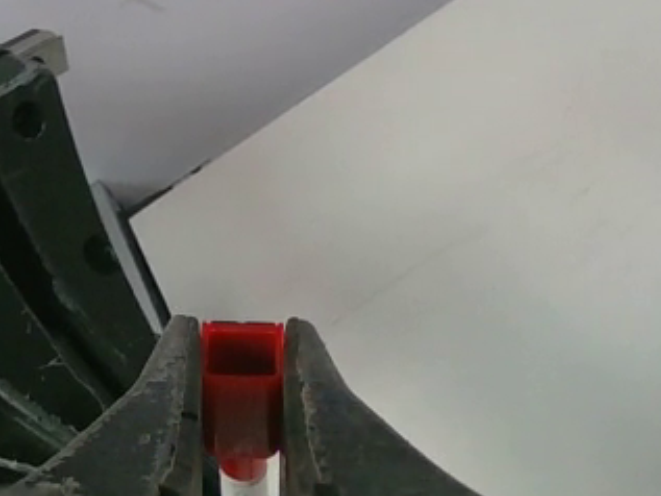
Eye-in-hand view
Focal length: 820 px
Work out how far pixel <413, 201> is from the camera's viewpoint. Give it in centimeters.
It's roughly 53.5 centimeters from the lens.

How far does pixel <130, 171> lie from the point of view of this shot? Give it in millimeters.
Depth: 732 millimeters.

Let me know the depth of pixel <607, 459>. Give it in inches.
Around 15.3 inches.

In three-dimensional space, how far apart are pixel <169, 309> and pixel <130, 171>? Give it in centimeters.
About 21.6 centimeters apart.

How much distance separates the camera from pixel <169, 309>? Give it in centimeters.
It's roughly 56.1 centimeters from the lens.

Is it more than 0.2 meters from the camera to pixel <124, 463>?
No

